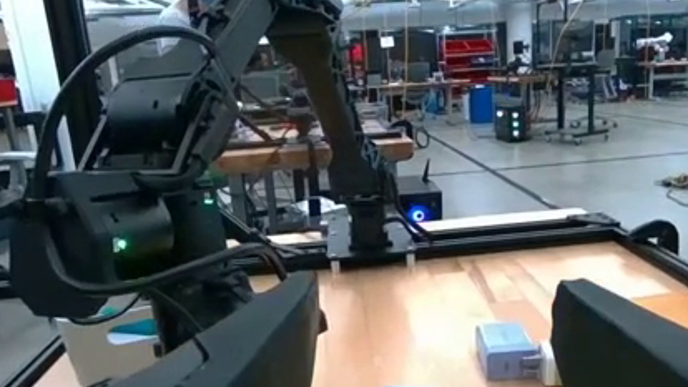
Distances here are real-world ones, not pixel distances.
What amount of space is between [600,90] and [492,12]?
150.4 cm

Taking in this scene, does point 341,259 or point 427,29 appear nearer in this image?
point 341,259

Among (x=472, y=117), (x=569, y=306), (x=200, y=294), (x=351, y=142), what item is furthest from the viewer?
(x=472, y=117)

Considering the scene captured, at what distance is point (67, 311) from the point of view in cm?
30.1

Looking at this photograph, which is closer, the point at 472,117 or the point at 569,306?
the point at 569,306

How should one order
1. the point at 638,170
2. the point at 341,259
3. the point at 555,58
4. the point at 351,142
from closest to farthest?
the point at 351,142 < the point at 341,259 < the point at 638,170 < the point at 555,58

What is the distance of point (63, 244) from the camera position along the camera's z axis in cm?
30.2

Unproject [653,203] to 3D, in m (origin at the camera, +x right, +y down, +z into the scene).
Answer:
(2.257, 0.071, 3.743)

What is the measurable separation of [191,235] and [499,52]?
5.901 meters

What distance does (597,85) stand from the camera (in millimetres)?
5781

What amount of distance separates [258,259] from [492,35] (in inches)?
217.48

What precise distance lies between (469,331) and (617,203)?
12.255ft

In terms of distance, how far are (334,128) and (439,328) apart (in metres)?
0.273

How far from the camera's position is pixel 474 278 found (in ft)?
2.264

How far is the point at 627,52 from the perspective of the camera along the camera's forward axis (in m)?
5.500

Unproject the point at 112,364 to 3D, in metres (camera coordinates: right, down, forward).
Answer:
(-0.211, 0.157, 0.509)

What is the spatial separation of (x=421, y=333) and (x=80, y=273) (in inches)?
14.12

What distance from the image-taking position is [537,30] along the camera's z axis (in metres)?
5.546

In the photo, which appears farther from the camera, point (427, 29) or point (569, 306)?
point (427, 29)

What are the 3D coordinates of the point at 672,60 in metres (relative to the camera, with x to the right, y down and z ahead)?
(3.370, -1.367, 5.273)

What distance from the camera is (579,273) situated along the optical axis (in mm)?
669

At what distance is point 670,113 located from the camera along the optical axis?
5.689 metres

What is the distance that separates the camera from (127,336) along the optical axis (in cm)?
50.4
